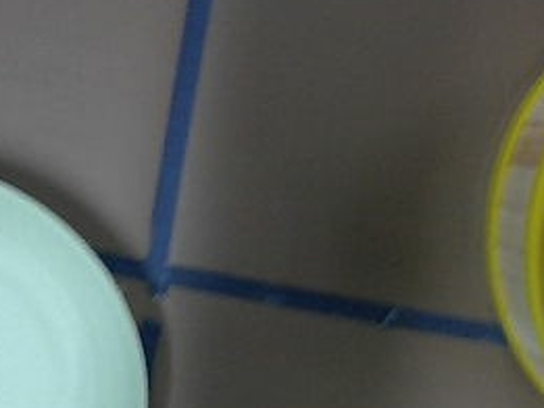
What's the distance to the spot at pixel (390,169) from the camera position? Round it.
The range from the camera to the spot at pixel (390,169) is 0.45 m.

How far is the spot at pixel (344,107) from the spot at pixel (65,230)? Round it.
A straight line from the spot at pixel (344,107) to the spot at pixel (65,230) would be 0.14 m long.

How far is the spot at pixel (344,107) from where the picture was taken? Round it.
From the viewpoint of this photo, the spot at pixel (344,107) is 0.45 m away.

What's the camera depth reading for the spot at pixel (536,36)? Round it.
The camera's distance to the spot at pixel (536,36) comes out to 0.45 m.

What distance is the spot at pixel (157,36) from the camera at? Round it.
The range from the camera to the spot at pixel (157,36) is 0.44 m.

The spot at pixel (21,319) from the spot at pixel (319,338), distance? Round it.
A string stretched from the spot at pixel (21,319) to the spot at pixel (319,338) would measure 0.14 m.

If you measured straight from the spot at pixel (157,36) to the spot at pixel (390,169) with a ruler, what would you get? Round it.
The real-world distance between the spot at pixel (157,36) and the spot at pixel (390,169) is approximately 0.12 m.

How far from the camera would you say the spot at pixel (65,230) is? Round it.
The range from the camera to the spot at pixel (65,230) is 0.43 m.

